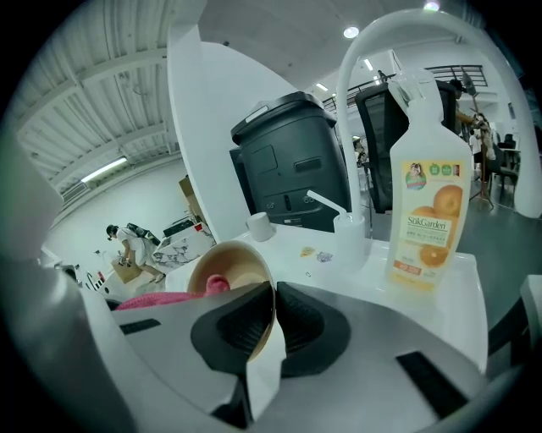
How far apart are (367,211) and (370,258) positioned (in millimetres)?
977

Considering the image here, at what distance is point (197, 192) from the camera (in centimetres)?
64.6

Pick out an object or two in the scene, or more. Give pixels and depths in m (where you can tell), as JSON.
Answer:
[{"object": "cloth", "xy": [218, 283]}, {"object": "bowl", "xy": [230, 273], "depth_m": 0.143}, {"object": "orange-labelled spray bottle", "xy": [429, 199]}]

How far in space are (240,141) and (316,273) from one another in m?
0.794

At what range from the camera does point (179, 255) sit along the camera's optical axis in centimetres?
83.3

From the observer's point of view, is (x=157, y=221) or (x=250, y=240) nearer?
(x=250, y=240)

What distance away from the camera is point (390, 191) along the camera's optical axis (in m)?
0.527

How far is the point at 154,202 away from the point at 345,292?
453.6 cm

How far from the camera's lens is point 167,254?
2.546 ft

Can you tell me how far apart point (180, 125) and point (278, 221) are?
2.565 ft

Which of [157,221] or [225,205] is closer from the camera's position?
[225,205]

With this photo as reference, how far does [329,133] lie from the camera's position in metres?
0.518

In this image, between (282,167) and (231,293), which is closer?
(231,293)

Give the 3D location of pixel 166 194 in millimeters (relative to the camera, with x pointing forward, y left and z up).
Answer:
(3081, 3157, 760)

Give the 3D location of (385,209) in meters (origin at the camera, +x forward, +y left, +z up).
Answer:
(0.553, -0.587, 0.057)

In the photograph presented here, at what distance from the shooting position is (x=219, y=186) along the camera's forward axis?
68.8 cm

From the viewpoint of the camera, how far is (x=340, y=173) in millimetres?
563

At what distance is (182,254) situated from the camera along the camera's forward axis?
33.36 inches
